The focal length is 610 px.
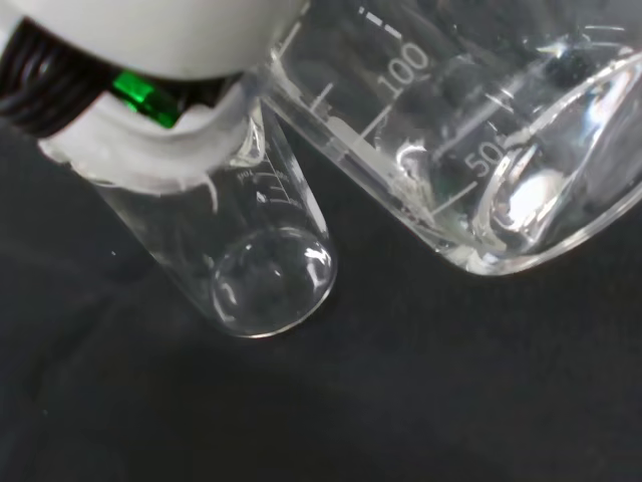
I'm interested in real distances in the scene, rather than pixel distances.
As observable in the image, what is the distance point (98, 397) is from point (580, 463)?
0.186 meters

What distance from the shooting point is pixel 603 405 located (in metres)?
0.195

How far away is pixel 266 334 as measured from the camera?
25.2 centimetres

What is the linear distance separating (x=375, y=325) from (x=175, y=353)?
8.7cm

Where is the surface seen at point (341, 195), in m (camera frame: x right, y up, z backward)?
(0.008, 0.022, -0.292)

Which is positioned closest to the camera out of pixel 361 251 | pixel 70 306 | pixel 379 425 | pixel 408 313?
pixel 379 425

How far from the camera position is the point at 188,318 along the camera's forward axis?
0.271 m

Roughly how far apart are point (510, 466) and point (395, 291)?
0.080 m

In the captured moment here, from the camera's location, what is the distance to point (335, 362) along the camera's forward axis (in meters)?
0.234

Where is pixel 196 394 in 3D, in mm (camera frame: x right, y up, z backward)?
(-51, -61, -244)

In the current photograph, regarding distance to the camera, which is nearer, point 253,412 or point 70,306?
point 253,412

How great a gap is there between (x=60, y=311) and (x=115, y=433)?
0.084 metres

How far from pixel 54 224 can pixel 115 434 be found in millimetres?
152

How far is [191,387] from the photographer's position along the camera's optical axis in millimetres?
247

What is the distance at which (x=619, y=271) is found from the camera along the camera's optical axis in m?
0.223

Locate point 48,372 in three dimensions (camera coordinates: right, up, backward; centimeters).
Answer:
(-12.3, -5.8, -27.7)

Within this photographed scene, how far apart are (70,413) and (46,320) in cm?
6.0

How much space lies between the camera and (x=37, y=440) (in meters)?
0.254

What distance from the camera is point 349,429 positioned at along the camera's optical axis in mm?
215

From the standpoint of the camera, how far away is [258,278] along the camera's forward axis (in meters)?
0.263

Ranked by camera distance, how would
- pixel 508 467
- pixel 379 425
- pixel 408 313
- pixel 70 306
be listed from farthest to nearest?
pixel 70 306 > pixel 408 313 > pixel 379 425 > pixel 508 467

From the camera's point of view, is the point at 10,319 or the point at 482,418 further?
the point at 10,319

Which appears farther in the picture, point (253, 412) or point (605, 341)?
point (253, 412)
